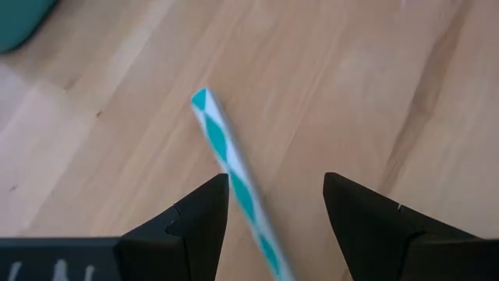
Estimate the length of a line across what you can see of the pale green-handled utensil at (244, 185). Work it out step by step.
Real size ≈ 1.2 cm
Endpoints: (234, 191), (253, 181)
Size in pixels = √((253 − 234)² + (191 − 181)²) = 21 px
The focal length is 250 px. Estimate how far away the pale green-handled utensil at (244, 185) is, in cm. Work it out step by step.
Depth = focal length × real size / size in pixels = 250 × 1.2 / 21 = 14.3 cm
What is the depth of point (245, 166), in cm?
13.9
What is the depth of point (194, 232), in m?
0.066
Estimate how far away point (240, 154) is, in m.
0.142
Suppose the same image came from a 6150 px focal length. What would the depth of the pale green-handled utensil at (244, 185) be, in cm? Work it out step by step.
Depth = focal length × real size / size in pixels = 6150 × 1.2 / 21 = 351.4 cm
